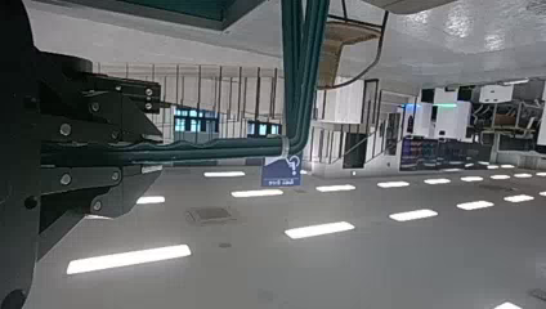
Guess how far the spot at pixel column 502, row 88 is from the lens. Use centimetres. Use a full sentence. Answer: The spot at pixel column 502, row 88 has a depth from the camera of 479.0 centimetres.
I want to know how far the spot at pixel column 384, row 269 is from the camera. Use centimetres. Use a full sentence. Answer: The depth of the spot at pixel column 384, row 269 is 330.7 centimetres.
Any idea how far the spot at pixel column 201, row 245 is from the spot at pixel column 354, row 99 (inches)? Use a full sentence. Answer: The spot at pixel column 201, row 245 and the spot at pixel column 354, row 99 sit about 149.3 inches from each other.
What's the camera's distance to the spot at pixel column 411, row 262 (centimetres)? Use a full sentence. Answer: From the lens, the spot at pixel column 411, row 262 is about 350.1 centimetres away.
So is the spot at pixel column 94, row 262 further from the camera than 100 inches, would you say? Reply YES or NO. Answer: YES.
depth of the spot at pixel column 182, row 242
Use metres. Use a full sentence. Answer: Relative to the camera, the spot at pixel column 182, row 242 sits at a depth of 3.735 metres.
